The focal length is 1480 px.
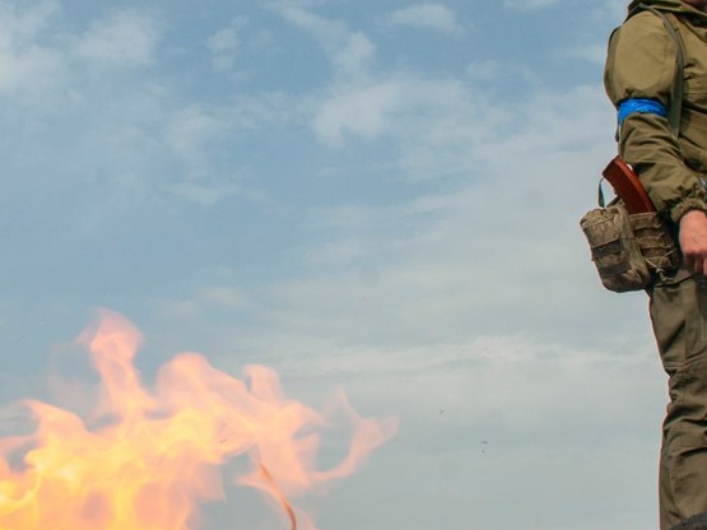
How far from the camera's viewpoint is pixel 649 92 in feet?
15.0

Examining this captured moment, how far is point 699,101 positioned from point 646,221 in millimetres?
560

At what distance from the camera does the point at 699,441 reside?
4.14m

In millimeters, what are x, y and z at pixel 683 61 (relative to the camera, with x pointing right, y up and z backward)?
(1041, 643, -4710)

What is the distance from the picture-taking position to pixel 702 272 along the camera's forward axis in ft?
13.6

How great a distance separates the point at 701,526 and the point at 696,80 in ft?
7.14

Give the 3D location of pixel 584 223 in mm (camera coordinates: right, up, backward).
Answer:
(713, 129, -4618)

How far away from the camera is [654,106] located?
4564 millimetres

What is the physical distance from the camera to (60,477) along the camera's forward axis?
4560mm

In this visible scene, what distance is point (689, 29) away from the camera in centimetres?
491

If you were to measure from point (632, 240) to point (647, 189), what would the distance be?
0.16m

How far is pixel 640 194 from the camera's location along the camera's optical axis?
4.48 meters

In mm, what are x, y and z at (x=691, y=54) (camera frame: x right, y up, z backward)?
(1085, 680, -4801)

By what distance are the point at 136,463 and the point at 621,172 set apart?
1.72 m

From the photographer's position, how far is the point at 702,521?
2917 mm

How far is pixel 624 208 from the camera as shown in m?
4.53

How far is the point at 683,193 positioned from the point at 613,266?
33 cm
